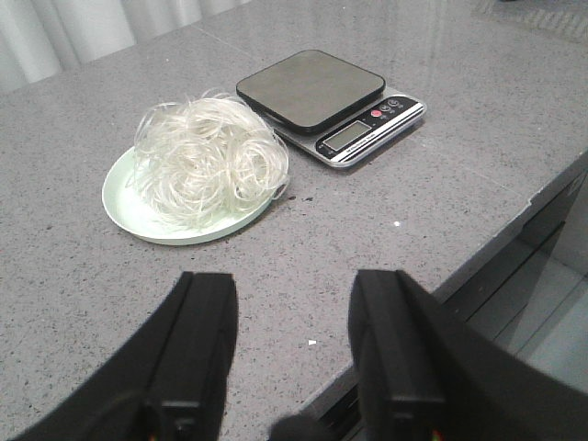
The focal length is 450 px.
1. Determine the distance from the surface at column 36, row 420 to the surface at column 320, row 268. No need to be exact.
About 23 cm
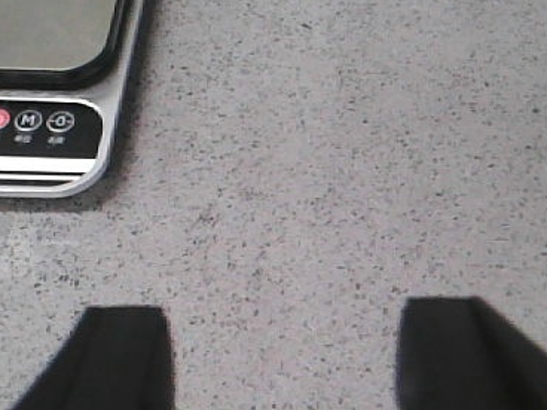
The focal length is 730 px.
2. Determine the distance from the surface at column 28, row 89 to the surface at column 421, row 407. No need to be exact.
About 28 cm
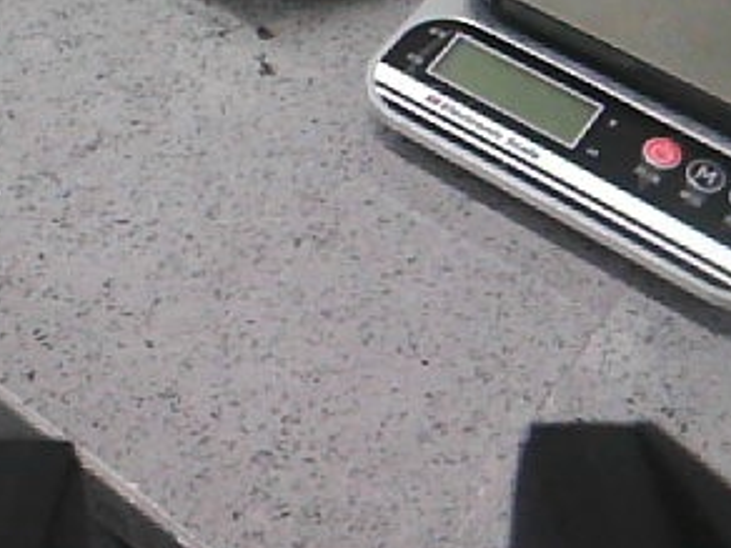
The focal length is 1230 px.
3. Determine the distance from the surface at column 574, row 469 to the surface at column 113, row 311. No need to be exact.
About 28 cm
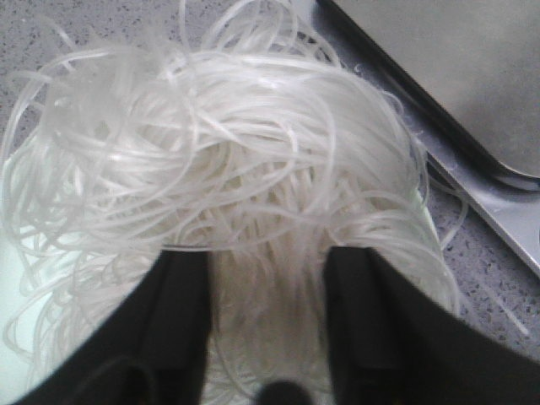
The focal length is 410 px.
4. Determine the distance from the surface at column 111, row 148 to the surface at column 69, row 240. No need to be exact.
About 4 cm
